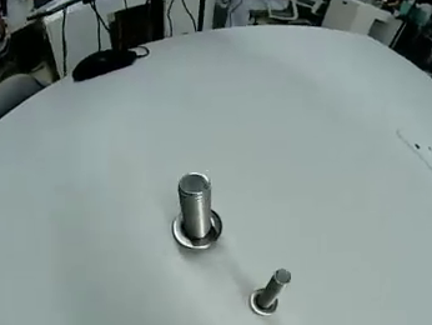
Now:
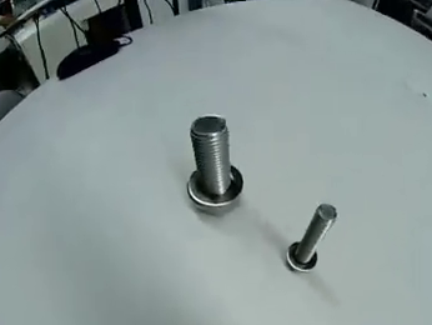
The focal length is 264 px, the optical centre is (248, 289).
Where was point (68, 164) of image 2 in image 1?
[69, 179]
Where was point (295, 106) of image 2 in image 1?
[284, 152]
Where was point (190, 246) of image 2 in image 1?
[169, 280]
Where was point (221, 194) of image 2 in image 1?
[201, 238]
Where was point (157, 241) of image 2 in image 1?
[142, 271]
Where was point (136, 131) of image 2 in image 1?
[135, 158]
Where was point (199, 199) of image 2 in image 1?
[180, 239]
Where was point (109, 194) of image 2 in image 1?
[103, 218]
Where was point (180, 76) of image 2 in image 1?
[183, 104]
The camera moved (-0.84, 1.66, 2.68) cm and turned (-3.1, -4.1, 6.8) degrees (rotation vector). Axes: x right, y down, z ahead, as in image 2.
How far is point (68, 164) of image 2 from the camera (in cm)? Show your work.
Match in image 1: (69, 179)
Lens distortion: too large to triangulate
Depth by eye ≈ 18.6 cm
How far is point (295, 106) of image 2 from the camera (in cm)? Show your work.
Match in image 1: (284, 152)
Lens distortion: too large to triangulate
Depth by eye ≈ 20.8 cm
